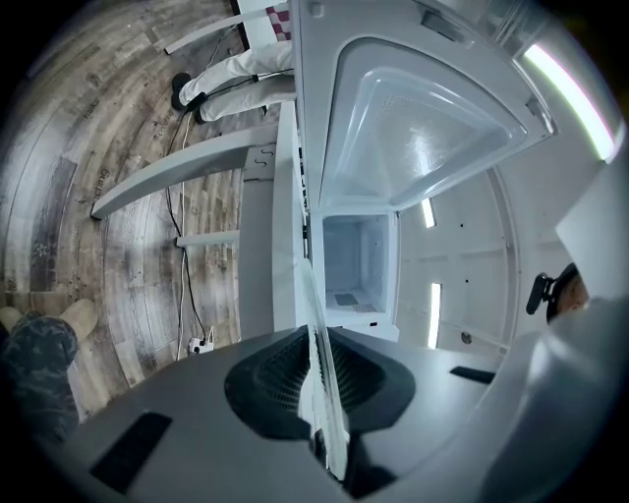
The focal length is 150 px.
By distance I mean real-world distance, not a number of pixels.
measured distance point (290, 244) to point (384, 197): 24.9 centimeters
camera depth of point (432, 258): 307.2 centimeters
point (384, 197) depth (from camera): 28.8 centimeters
